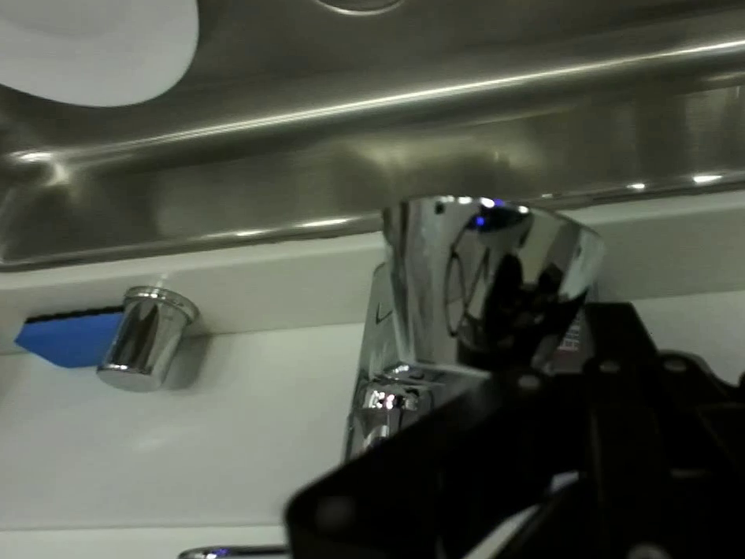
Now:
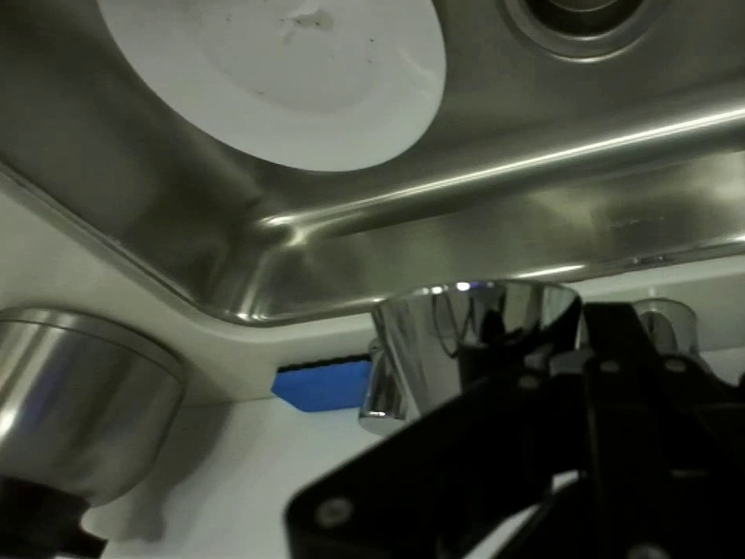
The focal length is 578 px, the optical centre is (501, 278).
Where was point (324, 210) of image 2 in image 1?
[89, 149]
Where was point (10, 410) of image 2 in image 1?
out of view
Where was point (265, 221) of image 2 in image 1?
[16, 156]
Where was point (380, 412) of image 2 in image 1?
[122, 365]
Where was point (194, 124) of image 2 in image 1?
out of view
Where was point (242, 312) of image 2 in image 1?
out of view
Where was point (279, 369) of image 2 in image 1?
[28, 320]
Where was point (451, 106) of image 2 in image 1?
[220, 46]
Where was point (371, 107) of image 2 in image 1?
[125, 36]
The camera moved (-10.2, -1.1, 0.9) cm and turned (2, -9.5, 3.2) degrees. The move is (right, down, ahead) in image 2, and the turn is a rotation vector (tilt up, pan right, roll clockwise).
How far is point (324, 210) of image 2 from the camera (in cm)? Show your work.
In image 1: (89, 149)
Lens distortion: small
Corrected for the turn = (89, 149) rotated by (-2, 9.5, -3.2) degrees = (216, 199)
Shift in x = 216 - 324 = -108 px
Pixels from centre = 216 - 501 = -285 px
Depth = (focal length * move right - pixels from centre * move ahead) / shift = (578 * (-10.2) - (-285) * 0.9) / (-108) = (-5895.6 - (-256.5)) / (-108) = -5639.1 / (-108) = 52.2 cm
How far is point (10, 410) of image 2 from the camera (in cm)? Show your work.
In image 1: out of view, so can't triangulate
Depth ≈ 43.3 cm
